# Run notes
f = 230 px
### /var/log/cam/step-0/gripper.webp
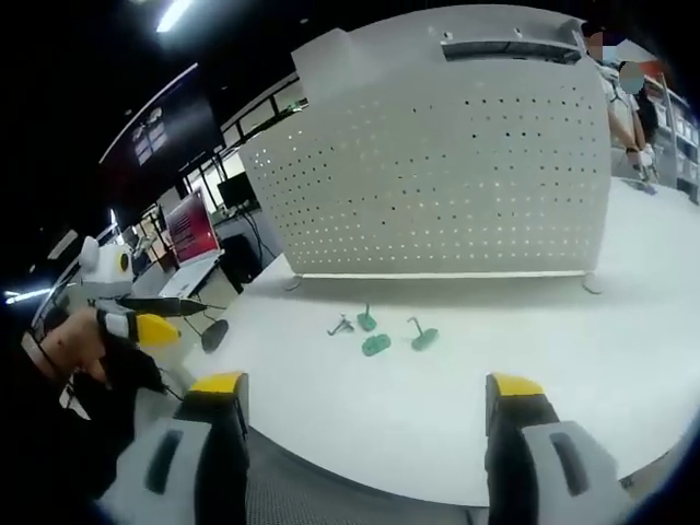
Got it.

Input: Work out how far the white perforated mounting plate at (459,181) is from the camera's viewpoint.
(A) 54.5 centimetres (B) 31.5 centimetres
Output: (B) 31.5 centimetres
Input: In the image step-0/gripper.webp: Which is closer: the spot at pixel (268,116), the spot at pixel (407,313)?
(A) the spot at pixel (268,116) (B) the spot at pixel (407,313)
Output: (B) the spot at pixel (407,313)
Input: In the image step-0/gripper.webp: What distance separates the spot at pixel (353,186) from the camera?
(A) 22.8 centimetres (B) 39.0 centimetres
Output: (B) 39.0 centimetres
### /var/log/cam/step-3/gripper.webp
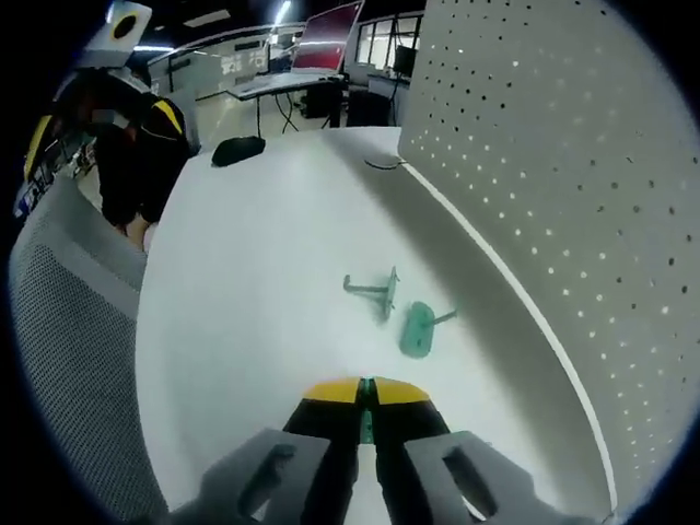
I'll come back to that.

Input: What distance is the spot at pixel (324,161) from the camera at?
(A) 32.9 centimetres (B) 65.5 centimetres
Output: (A) 32.9 centimetres
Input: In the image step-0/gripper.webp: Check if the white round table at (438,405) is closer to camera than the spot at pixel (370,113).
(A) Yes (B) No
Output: (A) Yes
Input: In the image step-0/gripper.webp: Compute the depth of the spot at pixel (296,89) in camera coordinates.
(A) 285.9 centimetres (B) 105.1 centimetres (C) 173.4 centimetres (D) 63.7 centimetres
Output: (A) 285.9 centimetres
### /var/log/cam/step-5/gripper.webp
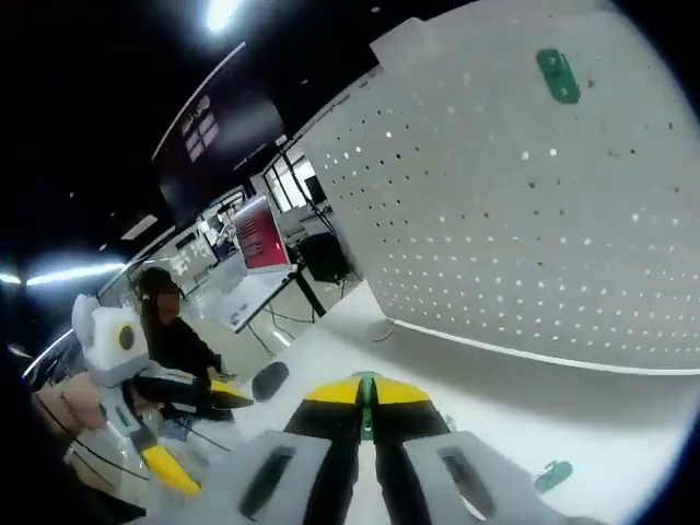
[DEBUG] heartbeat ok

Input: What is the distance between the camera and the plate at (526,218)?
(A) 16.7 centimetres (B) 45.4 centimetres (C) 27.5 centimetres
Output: (A) 16.7 centimetres
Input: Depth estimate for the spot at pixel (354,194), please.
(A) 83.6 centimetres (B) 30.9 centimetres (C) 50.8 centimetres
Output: (B) 30.9 centimetres
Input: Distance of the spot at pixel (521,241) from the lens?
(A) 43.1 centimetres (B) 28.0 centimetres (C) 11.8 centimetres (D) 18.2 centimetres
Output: (D) 18.2 centimetres
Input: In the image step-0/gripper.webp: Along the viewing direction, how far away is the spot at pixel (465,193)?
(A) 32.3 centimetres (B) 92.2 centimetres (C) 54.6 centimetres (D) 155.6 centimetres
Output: (A) 32.3 centimetres
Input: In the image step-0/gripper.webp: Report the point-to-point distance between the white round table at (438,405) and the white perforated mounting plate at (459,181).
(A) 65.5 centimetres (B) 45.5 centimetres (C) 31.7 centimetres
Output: (C) 31.7 centimetres
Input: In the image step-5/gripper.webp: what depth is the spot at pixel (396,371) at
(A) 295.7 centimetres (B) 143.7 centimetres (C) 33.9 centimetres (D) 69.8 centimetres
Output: (C) 33.9 centimetres
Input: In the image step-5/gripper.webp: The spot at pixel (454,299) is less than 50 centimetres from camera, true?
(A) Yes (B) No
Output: (A) Yes
